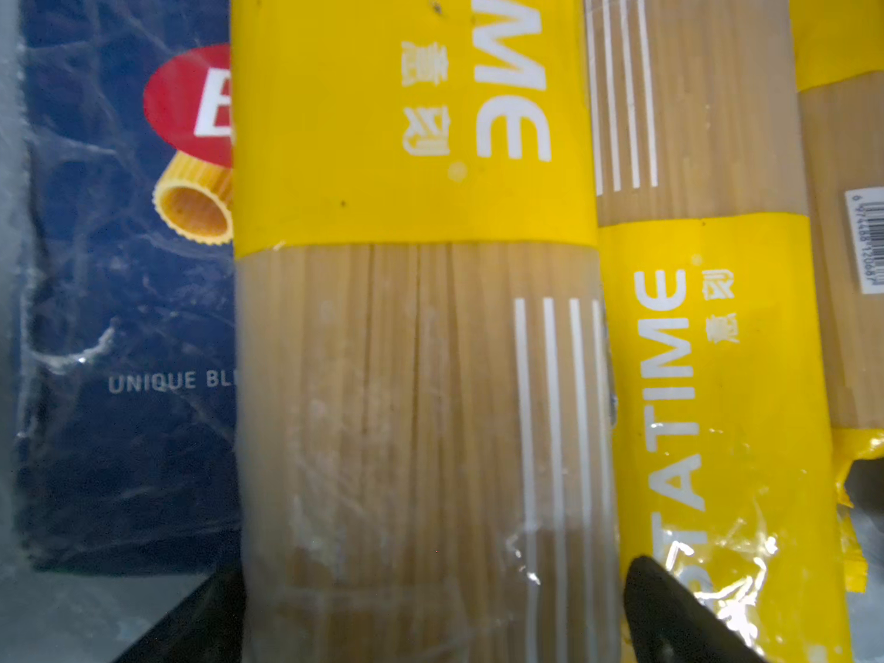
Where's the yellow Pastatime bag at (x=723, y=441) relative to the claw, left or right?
Right

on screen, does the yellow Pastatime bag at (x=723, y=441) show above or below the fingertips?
Above

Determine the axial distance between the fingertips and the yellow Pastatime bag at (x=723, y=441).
3.3 cm

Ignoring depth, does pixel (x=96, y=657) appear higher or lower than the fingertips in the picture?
Lower

